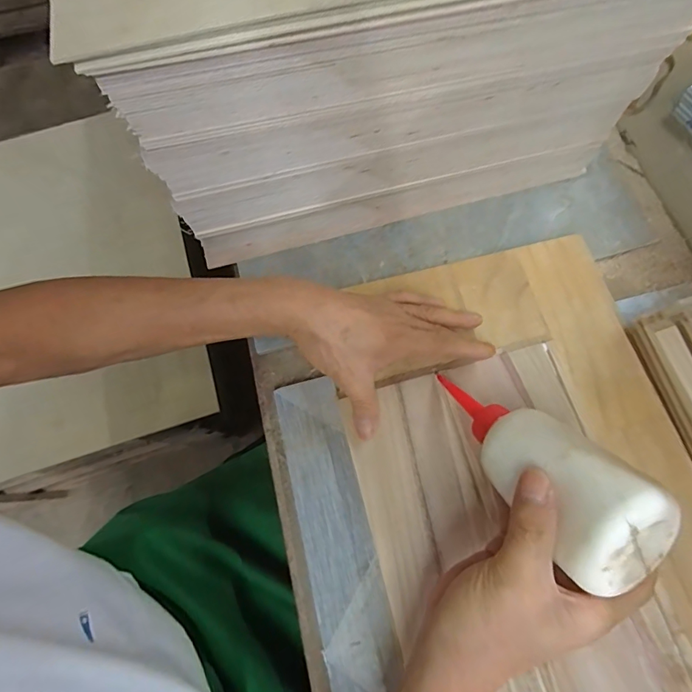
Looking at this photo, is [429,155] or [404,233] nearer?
[429,155]

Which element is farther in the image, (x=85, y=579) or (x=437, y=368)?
(x=437, y=368)

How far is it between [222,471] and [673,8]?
54.0 centimetres

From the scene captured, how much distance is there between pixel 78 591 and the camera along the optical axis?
0.27 m

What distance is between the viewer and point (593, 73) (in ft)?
0.99

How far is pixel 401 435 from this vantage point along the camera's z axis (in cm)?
35.1

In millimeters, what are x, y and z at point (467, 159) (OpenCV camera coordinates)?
(105, -160, 363)

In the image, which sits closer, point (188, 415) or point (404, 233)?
point (404, 233)

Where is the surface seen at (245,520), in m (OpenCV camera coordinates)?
(-0.095, 0.165, 0.432)

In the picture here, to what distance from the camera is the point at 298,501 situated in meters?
0.36

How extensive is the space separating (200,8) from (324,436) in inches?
11.78

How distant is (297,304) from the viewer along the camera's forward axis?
0.32 metres

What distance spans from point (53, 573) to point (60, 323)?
0.497 feet

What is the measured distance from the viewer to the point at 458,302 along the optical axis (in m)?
0.39

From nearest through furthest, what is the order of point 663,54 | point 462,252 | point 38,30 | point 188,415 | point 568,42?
point 568,42 → point 663,54 → point 462,252 → point 188,415 → point 38,30

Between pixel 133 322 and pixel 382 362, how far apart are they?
180 millimetres

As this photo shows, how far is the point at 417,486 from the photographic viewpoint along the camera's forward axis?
0.34 m

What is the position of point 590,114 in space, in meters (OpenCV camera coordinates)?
(0.202, -0.191, 0.344)

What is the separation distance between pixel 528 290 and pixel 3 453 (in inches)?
27.17

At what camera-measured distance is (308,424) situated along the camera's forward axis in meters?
0.37

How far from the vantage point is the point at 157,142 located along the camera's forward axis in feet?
0.91

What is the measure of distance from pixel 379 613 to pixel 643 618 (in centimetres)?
18.4

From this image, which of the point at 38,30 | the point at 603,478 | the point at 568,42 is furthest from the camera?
the point at 38,30
